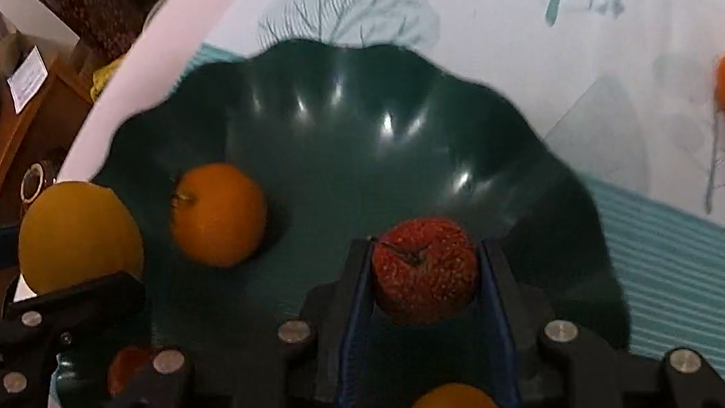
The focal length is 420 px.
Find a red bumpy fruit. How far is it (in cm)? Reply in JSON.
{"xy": [423, 276], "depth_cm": 10.7}
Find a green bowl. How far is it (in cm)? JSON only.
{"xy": [354, 109], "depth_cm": 17.0}
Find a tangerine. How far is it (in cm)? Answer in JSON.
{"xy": [216, 215], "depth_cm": 13.2}
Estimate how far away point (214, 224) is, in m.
0.132
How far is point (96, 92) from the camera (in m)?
0.822
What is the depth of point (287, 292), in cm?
14.8
